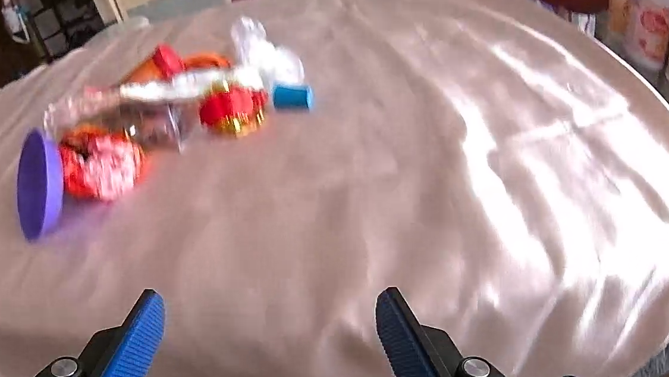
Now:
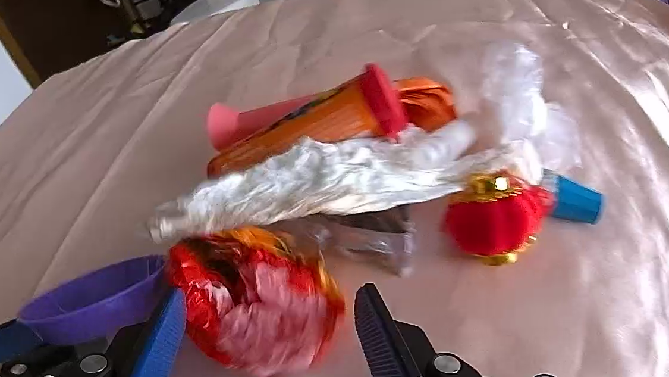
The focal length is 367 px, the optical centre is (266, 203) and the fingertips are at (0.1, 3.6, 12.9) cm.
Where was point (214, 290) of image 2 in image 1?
[77, 158]
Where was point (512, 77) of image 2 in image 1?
[243, 36]
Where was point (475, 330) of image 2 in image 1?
[216, 166]
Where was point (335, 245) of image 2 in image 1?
[142, 135]
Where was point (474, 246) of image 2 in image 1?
[213, 122]
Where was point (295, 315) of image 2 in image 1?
[118, 153]
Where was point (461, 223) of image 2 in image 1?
[205, 113]
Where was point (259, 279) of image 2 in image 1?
[93, 144]
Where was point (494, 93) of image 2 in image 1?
[238, 48]
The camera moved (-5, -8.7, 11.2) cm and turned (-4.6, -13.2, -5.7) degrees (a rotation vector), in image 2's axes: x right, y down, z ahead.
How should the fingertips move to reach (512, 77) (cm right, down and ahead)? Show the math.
Same point in image 1: (243, 36)
Lens distortion: too large to triangulate
Depth: about 12.5 cm
Right of the camera: about 10.6 cm
Down from the camera: about -5.4 cm
Offset = (right, down, depth) - fingertips = (10.6, -5.4, 12.5) - (0.1, 3.6, 12.9) = (10.5, -9.0, -0.4) cm
Between the fingers? no
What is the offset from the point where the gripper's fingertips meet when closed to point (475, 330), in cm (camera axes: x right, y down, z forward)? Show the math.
Same point in image 1: (216, 166)
Lens distortion: too large to triangulate
Depth: about 11.0 cm
Right of the camera: about 7.5 cm
Down from the camera: about 4.5 cm
Offset = (right, down, depth) - fingertips = (7.5, 4.5, 11.0) - (0.1, 3.6, 12.9) = (7.4, 0.9, -1.9) cm
Between the fingers? no
